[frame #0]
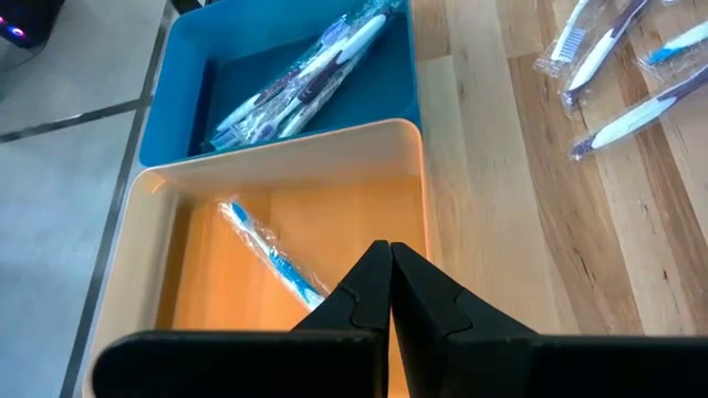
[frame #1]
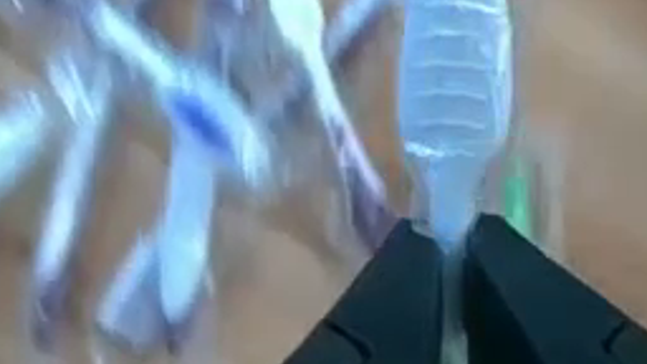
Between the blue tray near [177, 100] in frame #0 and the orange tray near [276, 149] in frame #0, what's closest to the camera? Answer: the orange tray
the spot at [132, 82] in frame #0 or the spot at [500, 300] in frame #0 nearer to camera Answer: the spot at [500, 300] in frame #0
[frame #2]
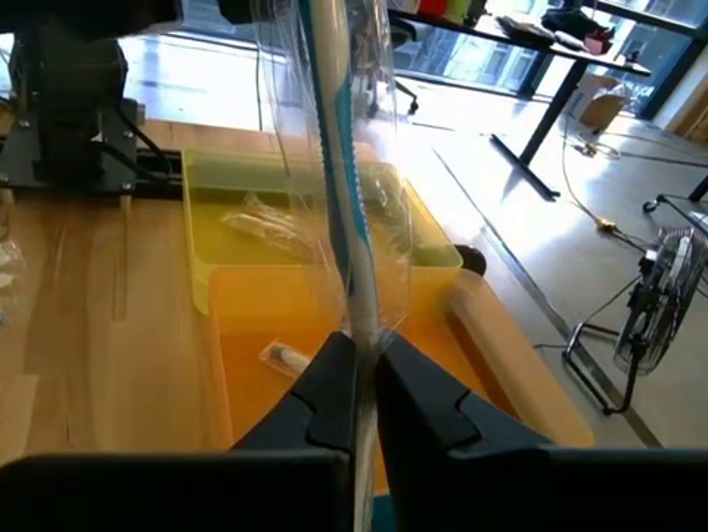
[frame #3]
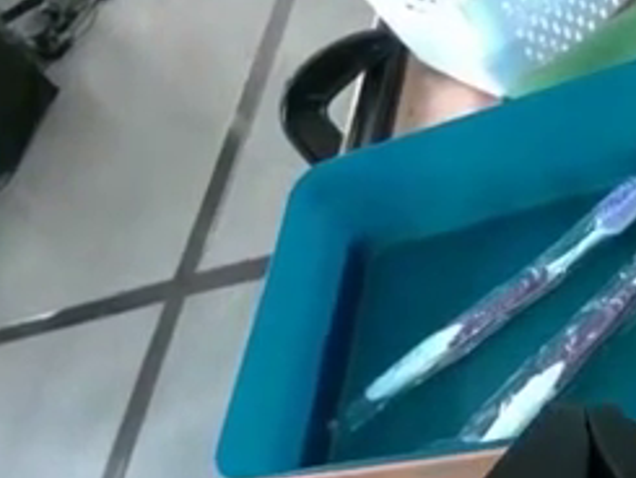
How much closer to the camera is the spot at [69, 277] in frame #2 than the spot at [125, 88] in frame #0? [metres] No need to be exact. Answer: 1.79 m
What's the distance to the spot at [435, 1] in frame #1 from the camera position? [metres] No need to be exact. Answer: 0.11 m
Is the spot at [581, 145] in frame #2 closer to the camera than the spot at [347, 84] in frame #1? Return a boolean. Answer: false
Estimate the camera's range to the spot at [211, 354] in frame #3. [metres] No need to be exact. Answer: 2.15 m
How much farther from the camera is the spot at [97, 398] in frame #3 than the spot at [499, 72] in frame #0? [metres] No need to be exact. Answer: 2.04 m
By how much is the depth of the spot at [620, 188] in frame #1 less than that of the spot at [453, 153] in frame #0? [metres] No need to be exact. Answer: 0.07 m
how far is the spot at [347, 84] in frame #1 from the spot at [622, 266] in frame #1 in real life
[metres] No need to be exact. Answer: 0.09 m
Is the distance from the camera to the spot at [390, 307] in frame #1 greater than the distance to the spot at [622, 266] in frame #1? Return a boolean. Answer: false
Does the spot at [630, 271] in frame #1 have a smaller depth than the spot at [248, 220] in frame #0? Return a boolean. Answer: true
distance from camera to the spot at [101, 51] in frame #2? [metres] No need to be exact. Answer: 0.40 m
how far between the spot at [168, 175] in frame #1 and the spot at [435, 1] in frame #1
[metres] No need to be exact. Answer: 0.14 m
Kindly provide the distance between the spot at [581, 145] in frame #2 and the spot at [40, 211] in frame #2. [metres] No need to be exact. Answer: 4.09 m
